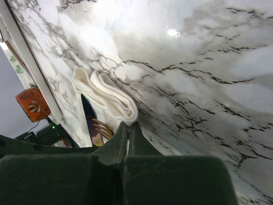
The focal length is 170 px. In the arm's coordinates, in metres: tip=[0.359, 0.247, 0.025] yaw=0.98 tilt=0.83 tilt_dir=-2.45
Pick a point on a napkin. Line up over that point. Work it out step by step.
Napkin: at (111, 91)
Going straight down, the gripper lands at: (138, 120)
Error right in the picture: about -0.023 m
Error up in the picture: about 0.025 m
Picture right, in the arm's axes = (cos(yaw), sin(yaw)) = (cos(0.98), sin(0.98)) = (0.557, 0.830)
Picture up, in the arm's axes = (-sin(yaw), cos(yaw)) = (-0.830, 0.557)
Move = error right * picture right + error up * picture up = -0.023 * (0.557, 0.830) + 0.025 * (-0.830, 0.557) = (-0.034, -0.005) m
Target = tip + move = (0.359, 0.247) + (-0.034, -0.005) = (0.325, 0.242) m
Distance to move = sqrt((-0.034)^2 + (-0.005)^2) = 0.034 m
Already lined up (within 0.02 m)? 0.034 >= 0.02, so no
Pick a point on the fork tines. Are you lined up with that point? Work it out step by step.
Fork tines: at (102, 128)
Going straight down, the gripper lands at: (138, 120)
Error right in the picture: about -0.041 m
Error up in the picture: about -0.030 m
Picture right, in the arm's axes = (cos(yaw), sin(yaw)) = (cos(0.98), sin(0.98)) = (0.557, 0.830)
Picture up, in the arm's axes = (-sin(yaw), cos(yaw)) = (-0.830, 0.557)
Move = error right * picture right + error up * picture up = -0.041 * (0.557, 0.830) + (-0.030) * (-0.830, 0.557) = (0.002, -0.051) m
Target = tip + move = (0.359, 0.247) + (0.002, -0.051) = (0.361, 0.196) m
Distance to move = sqrt(0.002^2 + (-0.051)^2) = 0.051 m
Lined up (within 0.02 m)? 0.051 >= 0.02, so no
